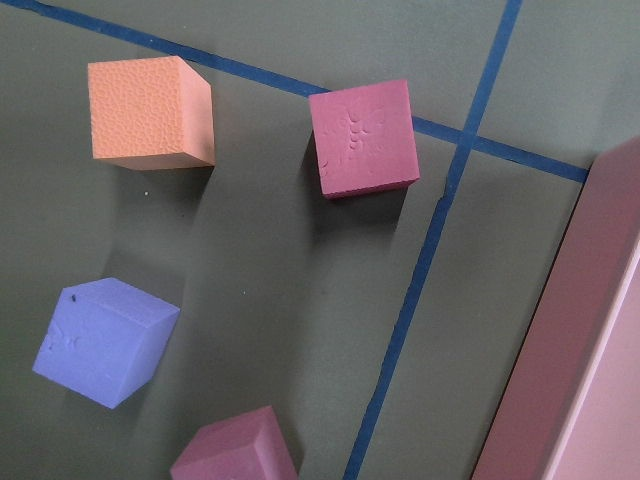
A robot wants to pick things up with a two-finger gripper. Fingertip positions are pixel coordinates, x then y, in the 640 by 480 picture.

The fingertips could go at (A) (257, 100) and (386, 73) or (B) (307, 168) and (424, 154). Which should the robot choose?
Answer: B

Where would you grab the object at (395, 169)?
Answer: [[303, 155], [424, 136]]

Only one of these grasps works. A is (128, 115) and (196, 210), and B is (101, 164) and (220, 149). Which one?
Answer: B

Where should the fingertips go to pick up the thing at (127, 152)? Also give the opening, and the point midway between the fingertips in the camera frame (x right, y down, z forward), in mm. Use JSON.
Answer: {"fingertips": [[134, 184], [156, 56]], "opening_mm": 88, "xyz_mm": [-121, -81, 318]}

